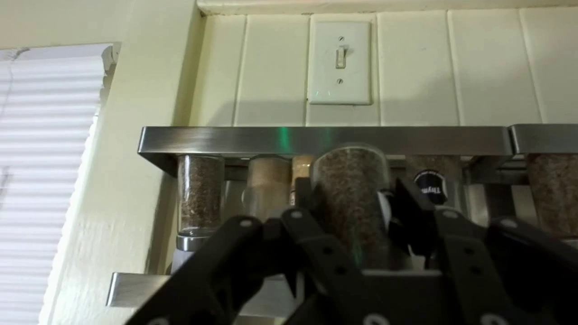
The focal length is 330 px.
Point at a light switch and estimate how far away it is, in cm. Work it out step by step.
Position in the image: (340, 77)
Opposite edges: (309, 63), (370, 63)
Size in the image = 370 − 309 = 61 px
Actual size ≈ 7.1 cm
Distance from the camera = focal length × actual size / size in the image = 330 × 7.1 / 61 = 38.4 cm
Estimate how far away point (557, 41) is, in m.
0.38
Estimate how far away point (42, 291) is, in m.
0.42
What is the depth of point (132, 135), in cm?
37.0
